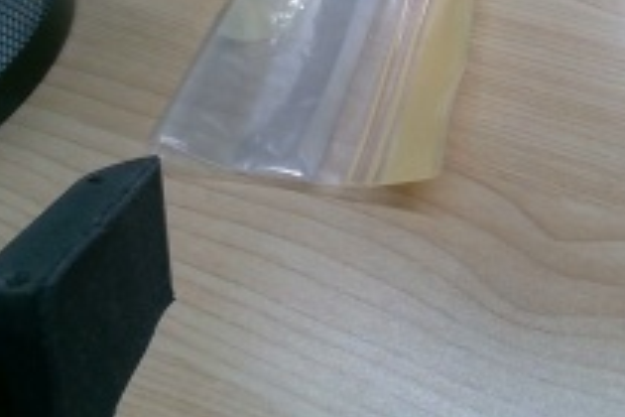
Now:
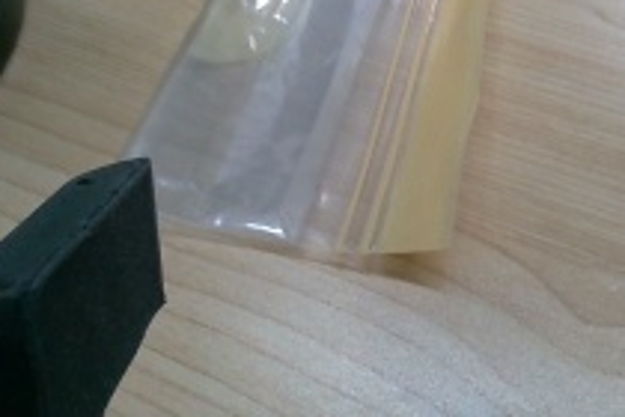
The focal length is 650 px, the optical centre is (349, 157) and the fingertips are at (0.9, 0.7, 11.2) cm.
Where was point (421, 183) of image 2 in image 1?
[416, 131]
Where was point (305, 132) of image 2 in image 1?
[318, 95]
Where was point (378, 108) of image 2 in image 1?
[380, 75]
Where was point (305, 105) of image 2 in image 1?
[318, 74]
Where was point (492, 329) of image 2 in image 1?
[475, 244]
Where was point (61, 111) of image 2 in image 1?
[109, 84]
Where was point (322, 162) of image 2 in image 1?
[333, 118]
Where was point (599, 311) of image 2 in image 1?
[566, 229]
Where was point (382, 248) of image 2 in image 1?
[383, 182]
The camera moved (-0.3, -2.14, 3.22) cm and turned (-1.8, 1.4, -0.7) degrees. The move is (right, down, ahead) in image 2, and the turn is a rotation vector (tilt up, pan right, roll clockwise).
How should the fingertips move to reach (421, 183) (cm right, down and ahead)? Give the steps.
Match in image 1: (416, 131)
Lens distortion: small
With the camera's turn undone = (416, 131) rotated by (1.8, -1.4, 0.7) degrees = (401, 111)
Parallax in y = 111 − 183 = -72 px
Pixels from centre = 111 − 157 = -46 px
Depth = (focal length × move down − pixels from centre × move ahead) / parallax = (650 × (-2.14) − (-46) × 3.22) / (-72) = (-1391 − (-148.12)) / (-72) = -1242.88 / (-72) = 17.3 cm
Right of the camera = (x − centre x) × depth / focal length = (421 − 349) × 17.3 / 650 = 1.9 cm
Down from the camera = (y − centre y) × depth / focal length = (183 − 157) × 17.3 / 650 = 0.7 cm
From the fingertips = (right, down, depth) − fingertips = (1.9, 0.7, 17.3) − (0.9, 0.7, 11.2) = (1.0, 0.0, 6.1) cm
Between the fingers? no
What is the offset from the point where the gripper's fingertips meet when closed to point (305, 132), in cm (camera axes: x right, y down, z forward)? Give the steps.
Match in image 1: (318, 95)
Lens distortion: small
With the camera's turn undone = (318, 95) rotated by (1.8, -1.4, 0.7) degrees = (303, 74)
Parallax in y = 74 − 132 = -58 px
Pixels from centre = 74 − 157 = -83 px
Depth = (focal length × move down − pixels from centre × move ahead) / parallax = (650 × (-2.14) − (-83) × 3.22) / (-58) = (-1391 − (-267.26)) / (-58) = -1123.74 / (-58) = 19.4 cm
Right of the camera = (x − centre x) × depth / focal length = (305 − 349) × 19.4 / 650 = -1.3 cm
Down from the camera = (y − centre y) × depth / focal length = (132 − 157) × 19.4 / 650 = -0.7 cm
From the fingertips = (right, down, depth) − fingertips = (-1.3, -0.7, 19.4) − (0.9, 0.7, 11.2) = (-2.2, -1.4, 8.2) cm
Between the fingers? no
